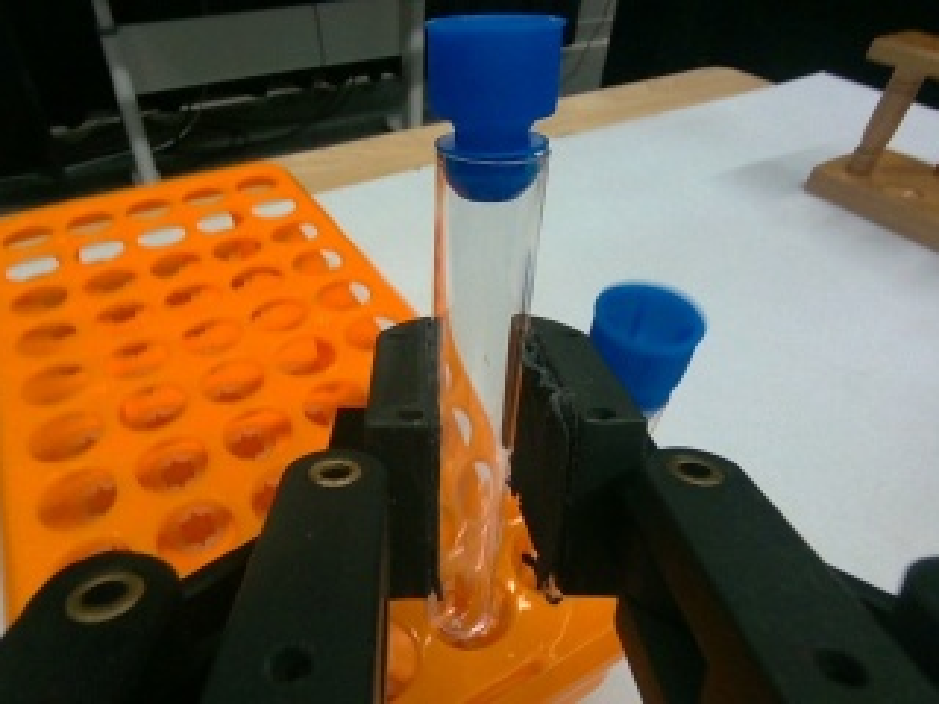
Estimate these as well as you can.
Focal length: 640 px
(1) width of the blue cap at (647, 330)? Answer in centimetres.
Solution: 1.5 centimetres
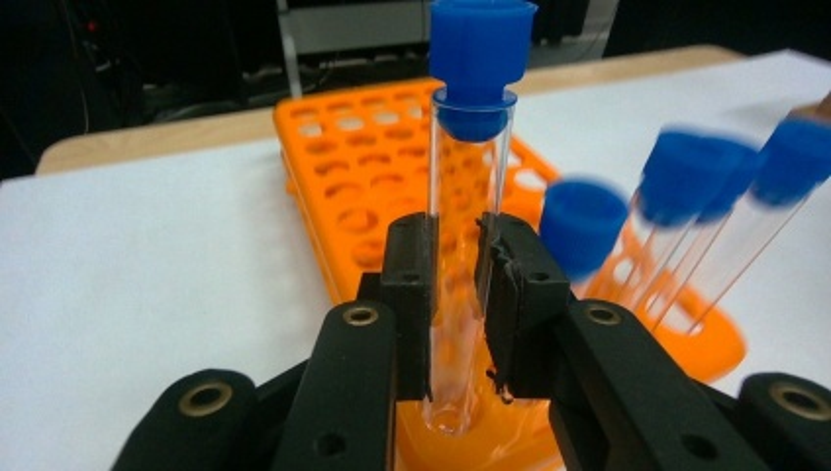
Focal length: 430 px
(2) width of the test tube at (585, 209)? Answer in centimetres.
Solution: 1.3 centimetres
